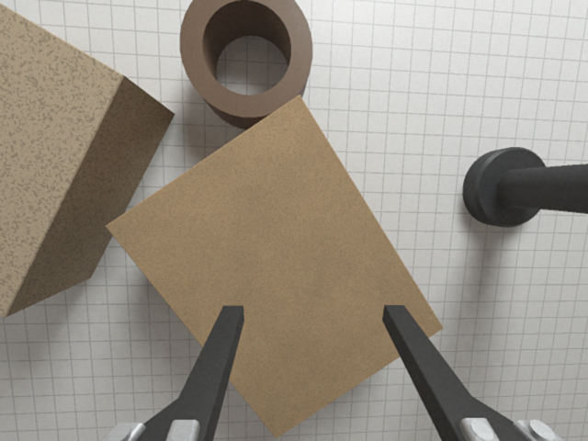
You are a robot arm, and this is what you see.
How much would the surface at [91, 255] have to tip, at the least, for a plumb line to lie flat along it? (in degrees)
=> Around 0 degrees.
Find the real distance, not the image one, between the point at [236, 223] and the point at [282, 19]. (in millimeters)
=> Around 179 mm.
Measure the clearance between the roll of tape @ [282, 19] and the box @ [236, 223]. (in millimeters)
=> Around 10 mm.
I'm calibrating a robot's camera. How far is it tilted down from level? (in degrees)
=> Around 82 degrees.
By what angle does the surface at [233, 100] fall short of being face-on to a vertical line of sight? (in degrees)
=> Around 0 degrees.
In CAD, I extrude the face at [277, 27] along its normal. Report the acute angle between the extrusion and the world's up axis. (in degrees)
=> Around 90 degrees.
